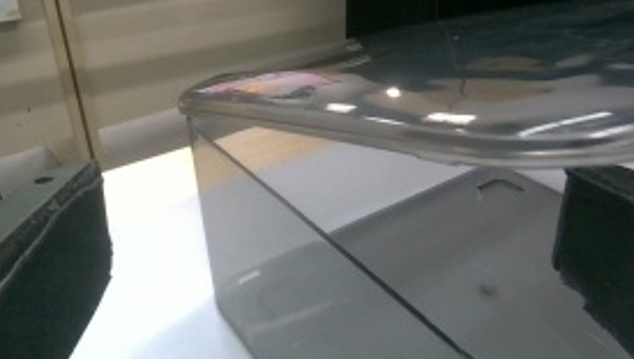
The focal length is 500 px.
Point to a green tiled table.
I don't see a green tiled table.
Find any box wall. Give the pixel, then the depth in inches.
(335, 298), 5.3 inches
